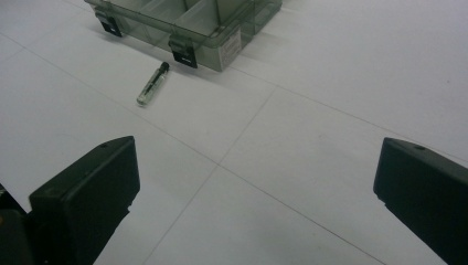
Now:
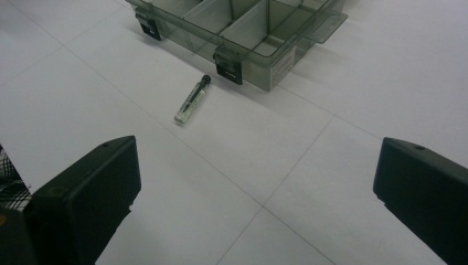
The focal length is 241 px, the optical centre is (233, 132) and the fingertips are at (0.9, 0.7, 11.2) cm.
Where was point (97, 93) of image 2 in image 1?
[63, 87]
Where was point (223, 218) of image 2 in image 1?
[184, 178]
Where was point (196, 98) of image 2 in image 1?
[156, 82]
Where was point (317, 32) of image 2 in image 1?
[257, 17]
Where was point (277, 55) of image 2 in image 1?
[223, 36]
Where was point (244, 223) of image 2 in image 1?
[202, 180]
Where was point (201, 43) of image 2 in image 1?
[159, 37]
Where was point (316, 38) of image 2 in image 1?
[256, 22]
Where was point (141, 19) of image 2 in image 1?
[101, 17]
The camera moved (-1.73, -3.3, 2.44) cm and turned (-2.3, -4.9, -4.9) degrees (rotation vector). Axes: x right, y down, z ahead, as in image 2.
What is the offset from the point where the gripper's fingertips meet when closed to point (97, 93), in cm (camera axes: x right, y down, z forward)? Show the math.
Same point in image 1: (63, 87)
Lens distortion: small
With the camera's turn undone = (63, 87) rotated by (2.3, 4.9, 4.9) degrees = (95, 67)
Parallax in y = 67 − 93 = -26 px
Pixels from centre = 67 − 132 = -65 px
Depth = (focal length × move down − pixels from centre × move ahead) / parallax = (241 × (-3.3) − (-65) × 2.44) / (-26) = (-795.3 − (-158.6)) / (-26) = -636.7 / (-26) = 24.5 cm
Right of the camera = (x − centre x) × depth / focal length = (97 − 233) × 24.5 / 241 = -13.8 cm
Down from the camera = (y − centre y) × depth / focal length = (93 − 132) × 24.5 / 241 = -4.0 cm
From the fingertips = (right, down, depth) − fingertips = (-13.8, -4.0, 24.5) − (0.9, 0.7, 11.2) = (-14.7, -4.7, 13.3) cm
Between the fingers? no
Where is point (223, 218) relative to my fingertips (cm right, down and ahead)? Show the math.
Same point in image 1: (184, 178)
Lens distortion: small
With the camera's turn undone = (184, 178) rotated by (2.3, 4.9, 4.9) degrees = (202, 164)
Parallax in y = 164 − 218 = -54 px
Pixels from centre = 164 − 132 = 32 px
Depth = (focal length × move down − pixels from centre × move ahead) / parallax = (241 × (-3.3) − 32 × 2.44) / (-54) = (-795.3 − 78.08) / (-54) = -873.38 / (-54) = 16.2 cm
Right of the camera = (x − centre x) × depth / focal length = (223 − 233) × 16.2 / 241 = -0.7 cm
Down from the camera = (y − centre y) × depth / focal length = (218 − 132) × 16.2 / 241 = 5.8 cm
From the fingertips = (right, down, depth) − fingertips = (-0.7, 5.8, 16.2) − (0.9, 0.7, 11.2) = (-1.6, 5.1, 5.0) cm
Between the fingers? no
